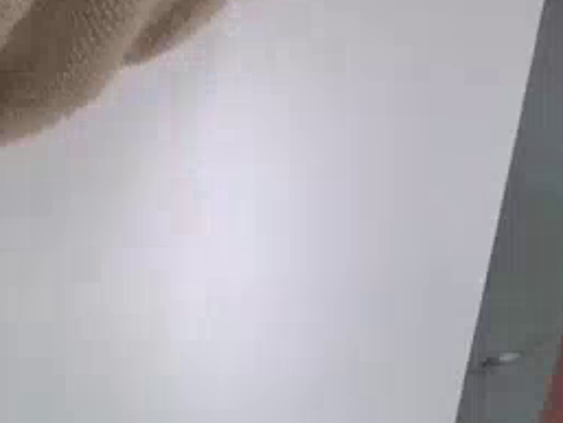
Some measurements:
<question>Is the spot at pixel 36,286 farther from the camera than the spot at pixel 248,356, or is it the other way around?</question>
<answer>the spot at pixel 248,356</answer>
<question>Is the spot at pixel 163,158 farther from the camera than the spot at pixel 358,187, or is it the other way around?</question>
<answer>the spot at pixel 358,187</answer>
<question>What's the depth of the spot at pixel 248,303 in this frame, in cm?</question>
<answer>roughly 40 cm</answer>
<question>Please compute the straight-line distance between the spot at pixel 248,303 and the spot at pixel 358,187. Use cm.</question>
<answer>roughly 8 cm</answer>
